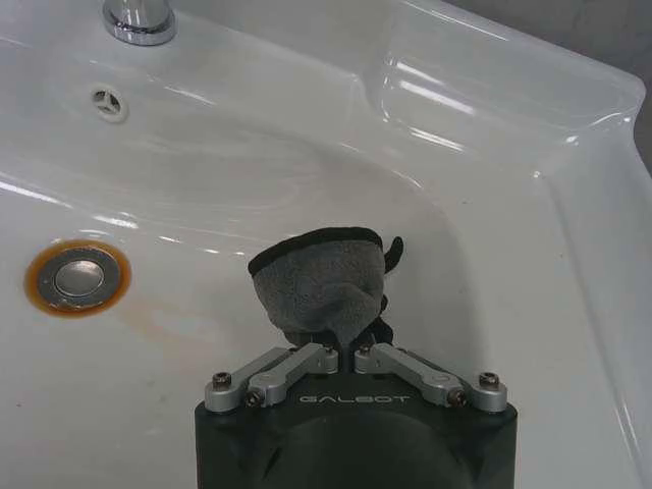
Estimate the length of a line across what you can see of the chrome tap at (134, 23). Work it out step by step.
True size ≈ 4.8 cm
Endpoints: (104, 23), (175, 23)
Size in the image = 175 − 104 = 71 px
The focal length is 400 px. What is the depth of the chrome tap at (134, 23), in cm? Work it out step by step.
Distance from the camera = focal length × true size ÷ size in the image = 400 × 4.8 ÷ 71 = 27.0 cm
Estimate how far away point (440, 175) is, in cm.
30.5
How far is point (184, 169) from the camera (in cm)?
30.7
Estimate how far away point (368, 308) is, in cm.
18.6
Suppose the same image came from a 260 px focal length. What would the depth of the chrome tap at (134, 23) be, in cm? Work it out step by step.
Distance from the camera = focal length × true size ÷ size in the image = 260 × 4.8 ÷ 71 = 17.6 cm
